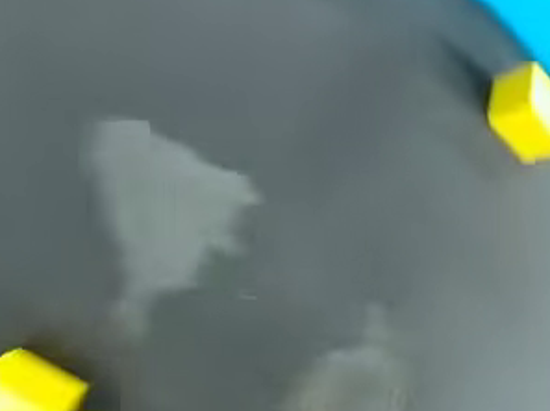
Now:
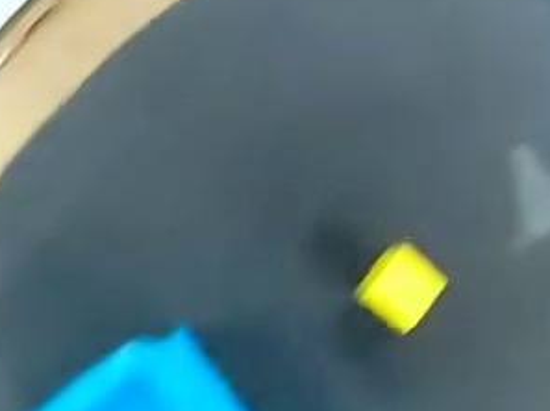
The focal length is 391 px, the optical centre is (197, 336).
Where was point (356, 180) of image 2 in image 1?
out of view
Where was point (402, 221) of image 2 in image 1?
out of view
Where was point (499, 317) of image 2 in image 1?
out of view
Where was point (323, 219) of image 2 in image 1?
out of view
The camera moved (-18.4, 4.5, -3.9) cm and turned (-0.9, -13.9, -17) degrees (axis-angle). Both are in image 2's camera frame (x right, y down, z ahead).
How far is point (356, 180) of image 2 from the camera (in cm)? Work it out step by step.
Same point in image 1: out of view, so can't triangulate
Depth ≈ 19.2 cm
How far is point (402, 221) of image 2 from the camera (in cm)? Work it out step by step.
Same point in image 1: out of view, so can't triangulate
Depth ≈ 18.9 cm
